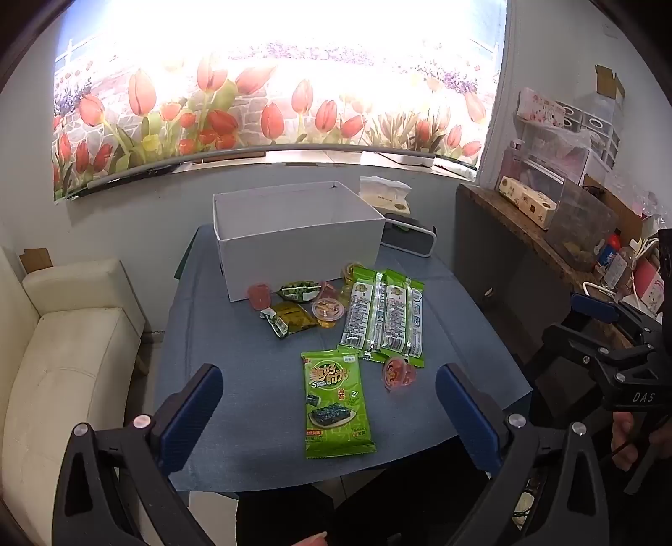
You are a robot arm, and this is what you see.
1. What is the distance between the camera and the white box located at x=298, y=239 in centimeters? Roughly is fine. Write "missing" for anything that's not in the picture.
about 40 centimeters
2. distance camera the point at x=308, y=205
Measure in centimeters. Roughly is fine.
about 58 centimeters
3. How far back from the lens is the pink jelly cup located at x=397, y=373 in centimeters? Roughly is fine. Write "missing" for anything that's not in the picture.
about 32 centimeters
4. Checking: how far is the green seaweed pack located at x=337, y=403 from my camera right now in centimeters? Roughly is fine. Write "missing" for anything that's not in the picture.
about 29 centimeters
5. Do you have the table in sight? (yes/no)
yes
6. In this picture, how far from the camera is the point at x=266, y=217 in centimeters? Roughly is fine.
about 56 centimeters
